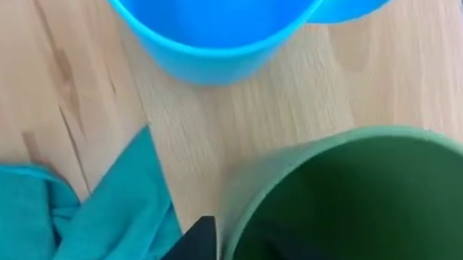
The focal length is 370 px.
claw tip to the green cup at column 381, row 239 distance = 75 millimetres
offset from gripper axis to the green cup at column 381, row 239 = 61 millimetres to the right / 24 millimetres down
